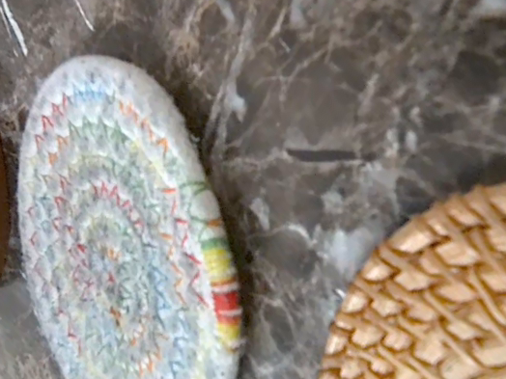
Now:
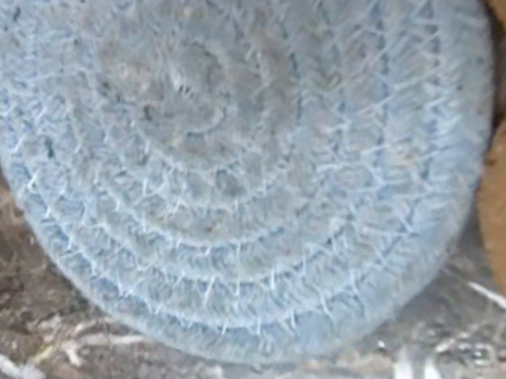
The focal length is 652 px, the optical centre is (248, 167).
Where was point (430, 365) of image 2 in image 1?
out of view
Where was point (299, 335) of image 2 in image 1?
out of view
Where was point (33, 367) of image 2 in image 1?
out of view
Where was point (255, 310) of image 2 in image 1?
out of view
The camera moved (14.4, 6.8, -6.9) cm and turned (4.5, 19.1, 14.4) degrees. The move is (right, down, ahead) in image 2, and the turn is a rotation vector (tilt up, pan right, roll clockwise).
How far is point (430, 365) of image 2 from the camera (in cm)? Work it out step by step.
Match in image 1: out of view, so can't triangulate
Depth ≈ 12.6 cm
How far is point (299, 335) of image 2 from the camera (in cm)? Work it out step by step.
Match in image 1: out of view, so can't triangulate
Depth ≈ 12.8 cm
